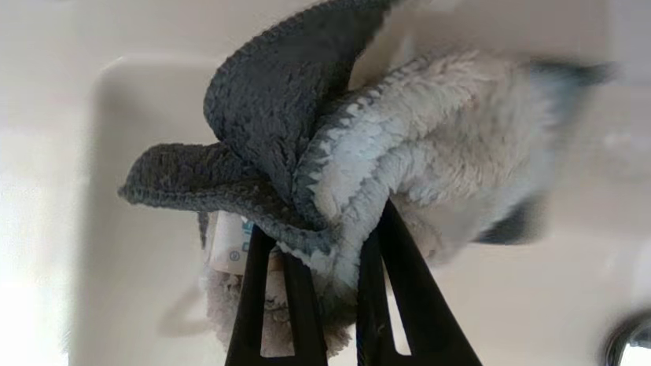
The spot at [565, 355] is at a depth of 28.9 cm.
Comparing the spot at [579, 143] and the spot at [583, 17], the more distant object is the spot at [579, 143].
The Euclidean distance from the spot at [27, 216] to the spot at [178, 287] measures 9.4 cm.
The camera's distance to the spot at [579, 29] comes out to 24.1 cm.
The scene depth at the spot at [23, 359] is 25.2 cm.
